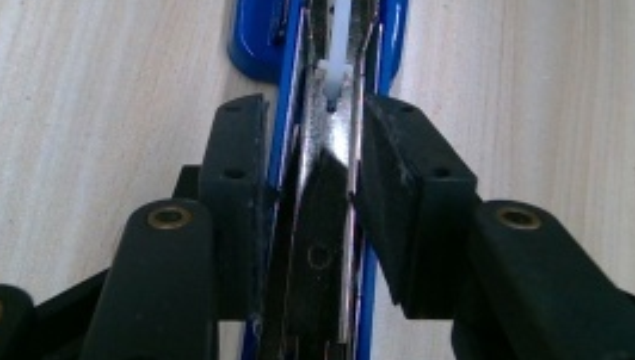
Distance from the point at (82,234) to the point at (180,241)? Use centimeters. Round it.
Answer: 7 centimeters
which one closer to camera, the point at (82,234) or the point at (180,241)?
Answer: The point at (180,241)
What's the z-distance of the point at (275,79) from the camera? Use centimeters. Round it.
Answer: 14 centimeters
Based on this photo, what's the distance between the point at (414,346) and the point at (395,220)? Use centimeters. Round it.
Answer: 7 centimeters
